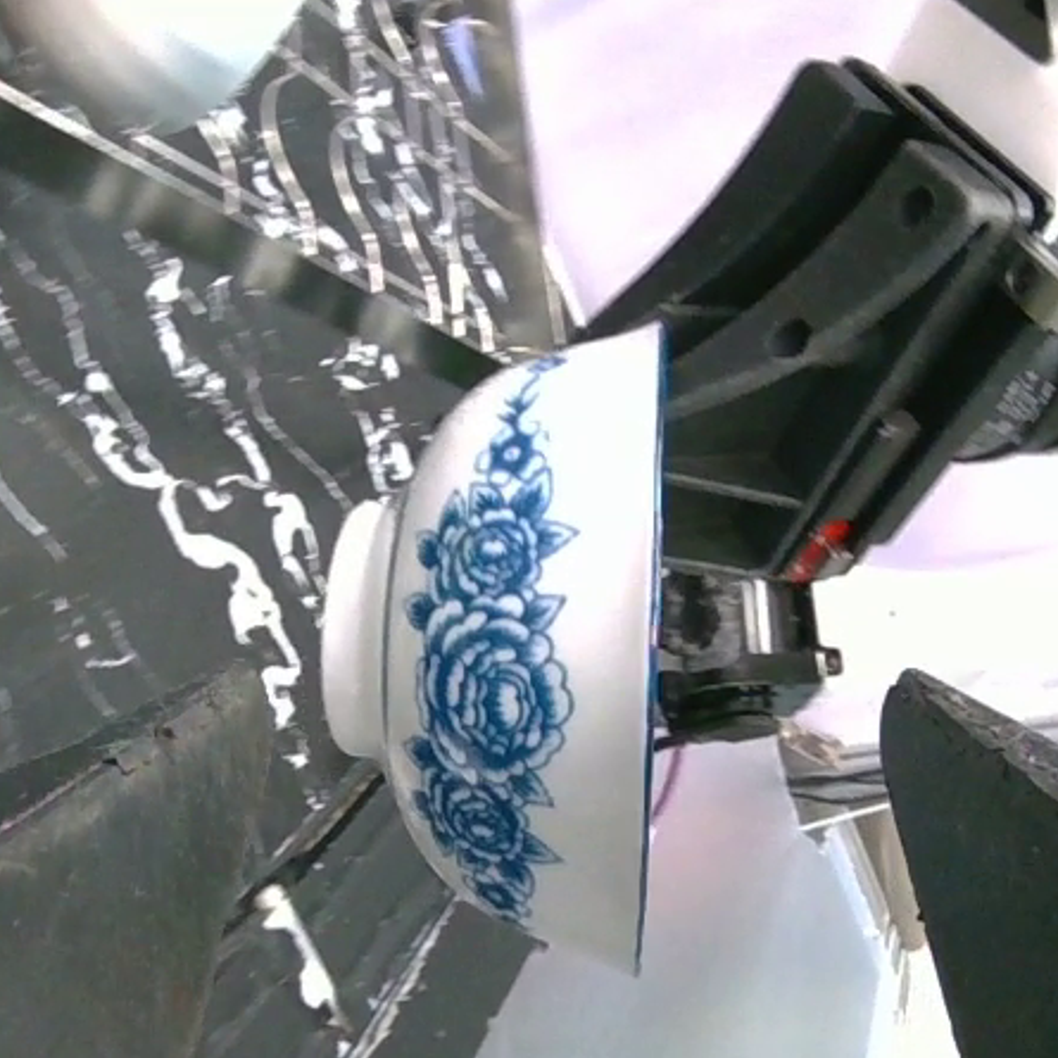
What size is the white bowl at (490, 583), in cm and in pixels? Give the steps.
True size ≈ 8.6 cm
Opposite edges: (479, 903), (499, 373)
Size in pixels = √((499 − 479)² + (903 − 373)²) = 530 px
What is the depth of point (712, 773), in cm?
71.6
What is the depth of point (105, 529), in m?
0.346
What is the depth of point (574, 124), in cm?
71.9
